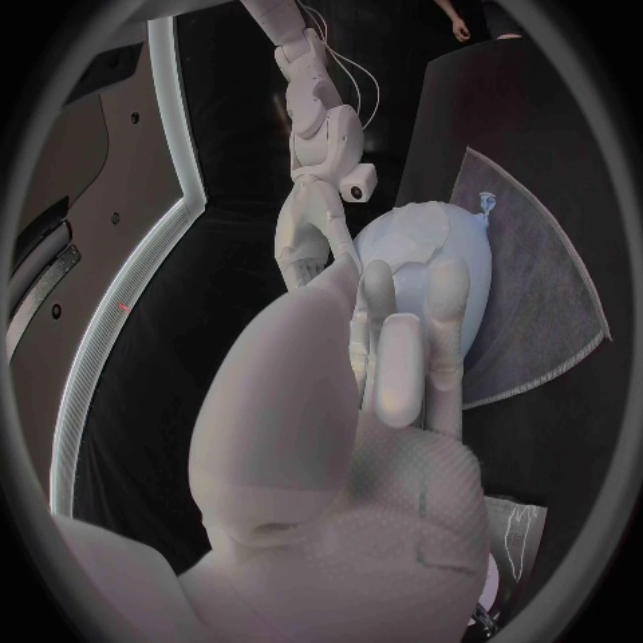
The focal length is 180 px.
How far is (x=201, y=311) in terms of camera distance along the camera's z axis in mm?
943

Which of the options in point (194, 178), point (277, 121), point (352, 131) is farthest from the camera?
point (194, 178)

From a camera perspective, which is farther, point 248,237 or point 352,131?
point 248,237

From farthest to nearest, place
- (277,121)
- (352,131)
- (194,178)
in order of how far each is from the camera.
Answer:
(194,178), (277,121), (352,131)

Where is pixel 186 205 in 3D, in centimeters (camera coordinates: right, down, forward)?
(-118.8, -80.8, 119.1)

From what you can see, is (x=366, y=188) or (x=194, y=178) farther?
(x=194, y=178)

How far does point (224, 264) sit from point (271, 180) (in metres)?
0.587

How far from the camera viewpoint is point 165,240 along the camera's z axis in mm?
1100

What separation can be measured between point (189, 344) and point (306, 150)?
1017 millimetres

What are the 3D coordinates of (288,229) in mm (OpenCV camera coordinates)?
(-48, -100, 232)

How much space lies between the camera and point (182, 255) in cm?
116.0

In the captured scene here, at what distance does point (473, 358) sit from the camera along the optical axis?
165 mm

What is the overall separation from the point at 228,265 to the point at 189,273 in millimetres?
327

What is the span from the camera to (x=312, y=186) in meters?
0.213

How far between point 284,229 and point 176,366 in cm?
99.4

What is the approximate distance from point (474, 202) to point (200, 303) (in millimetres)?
1247

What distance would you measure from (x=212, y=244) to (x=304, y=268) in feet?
4.289

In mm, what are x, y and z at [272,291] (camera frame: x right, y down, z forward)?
(-285, -136, 981)

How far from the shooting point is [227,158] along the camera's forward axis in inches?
42.39

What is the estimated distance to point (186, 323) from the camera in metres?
0.912

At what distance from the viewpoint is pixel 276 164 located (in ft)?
3.391

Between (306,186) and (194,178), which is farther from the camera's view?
(194,178)

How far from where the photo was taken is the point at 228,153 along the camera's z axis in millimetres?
1042
